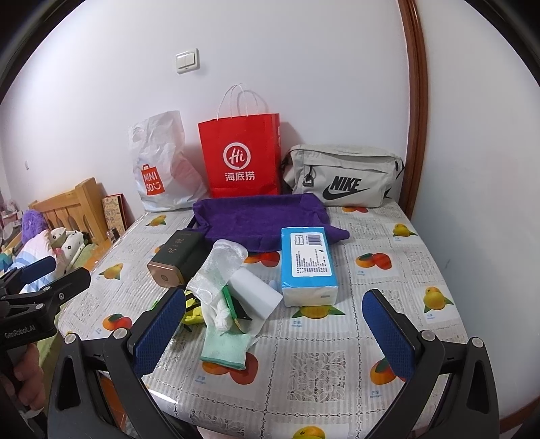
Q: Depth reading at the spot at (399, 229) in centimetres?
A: 50 cm
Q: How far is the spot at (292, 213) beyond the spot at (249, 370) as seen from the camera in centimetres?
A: 34 cm
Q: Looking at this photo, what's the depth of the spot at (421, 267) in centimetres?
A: 38 cm
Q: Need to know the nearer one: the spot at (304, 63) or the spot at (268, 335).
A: The spot at (268, 335)
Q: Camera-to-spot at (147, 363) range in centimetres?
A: 6 cm
